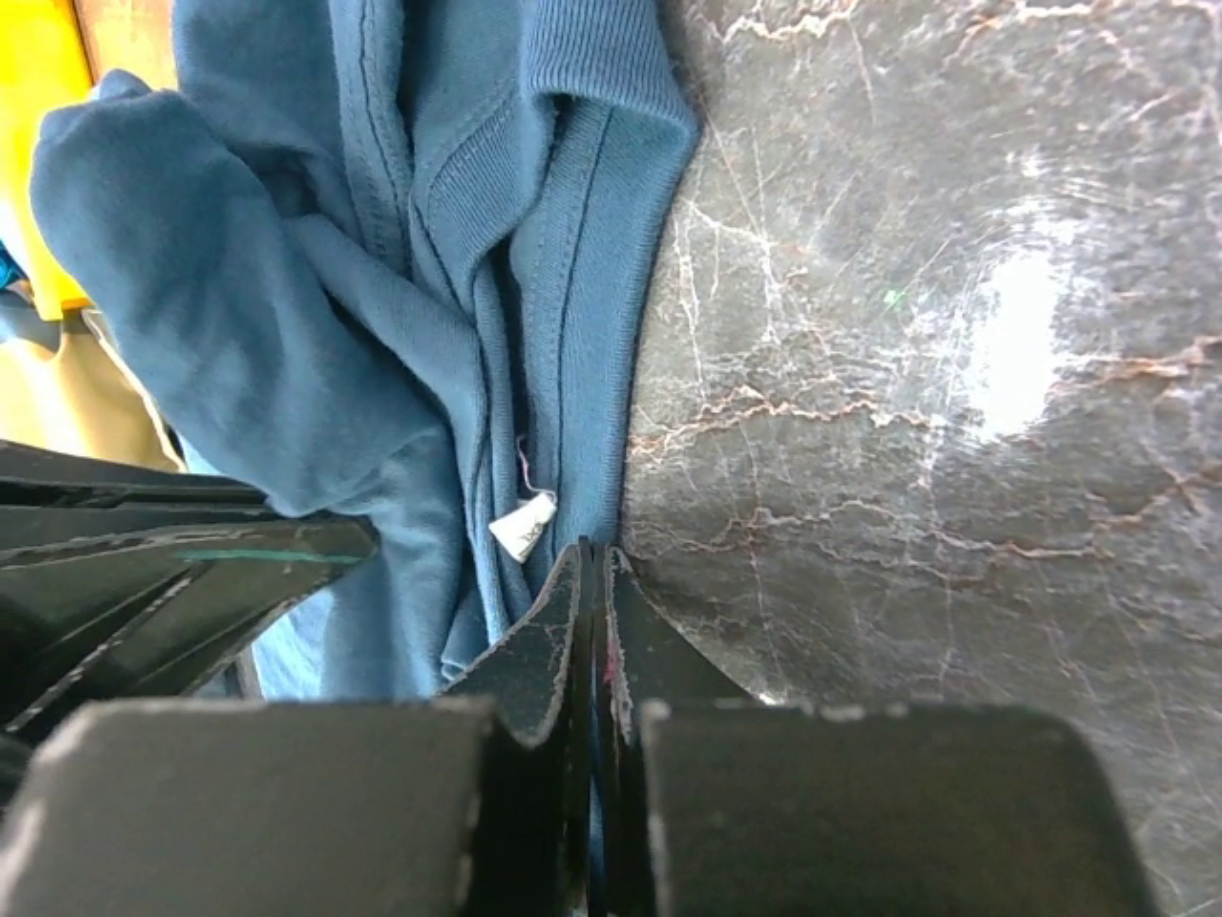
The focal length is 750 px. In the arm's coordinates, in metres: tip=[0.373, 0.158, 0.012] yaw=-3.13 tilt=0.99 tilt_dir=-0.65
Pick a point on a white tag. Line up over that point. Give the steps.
White tag: pixel (520, 530)
Spot straight below the gripper: (612, 559)
Offset right in the image ≈ -0.011 m
Offset up in the image ≈ 0.007 m
Image right, in the arm's axes = (cos(yaw), sin(yaw)) = (cos(-3.13), sin(-3.13)) = (-1.000, -0.012)
Image up, in the arm's axes = (-sin(yaw), cos(yaw)) = (0.012, -1.000)
Move = offset right × image right + offset up × image up = -0.011 × (-1.000, -0.012) + 0.007 × (0.012, -1.000) = (0.011, -0.007) m
New position = tip + move = (0.373, 0.158) + (0.011, -0.007) = (0.384, 0.151) m
Distance to move = √(0.011² + (-0.007)²) = 0.013 m
Lined up before the move (within 0.02 m)? 0.013 < 0.02, so yes
